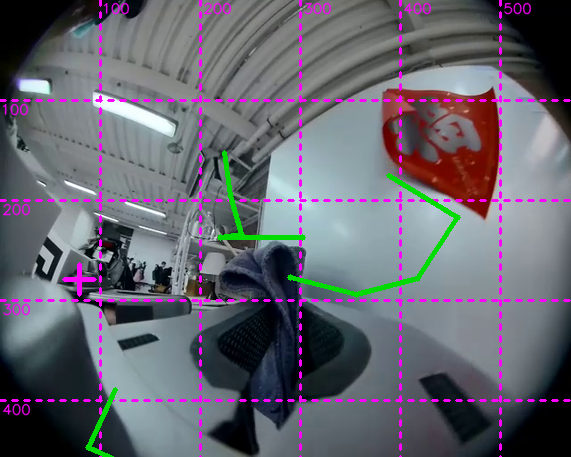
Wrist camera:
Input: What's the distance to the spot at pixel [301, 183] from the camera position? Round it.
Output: 19 centimetres or so.
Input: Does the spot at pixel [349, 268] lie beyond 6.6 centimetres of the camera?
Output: Yes.
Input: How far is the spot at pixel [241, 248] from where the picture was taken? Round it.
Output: Estimated at 161 centimetres.
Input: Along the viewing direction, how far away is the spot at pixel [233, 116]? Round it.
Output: Roughly 117 centimetres from the viewpoint.
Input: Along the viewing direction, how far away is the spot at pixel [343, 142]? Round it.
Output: Roughly 15 centimetres.
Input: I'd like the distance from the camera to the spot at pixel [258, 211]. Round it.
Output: Looks like 132 centimetres.
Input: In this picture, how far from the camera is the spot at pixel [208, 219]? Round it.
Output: I'd say 92 centimetres.
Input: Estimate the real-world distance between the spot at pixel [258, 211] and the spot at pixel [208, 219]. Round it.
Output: They're about 51 centimetres apart.
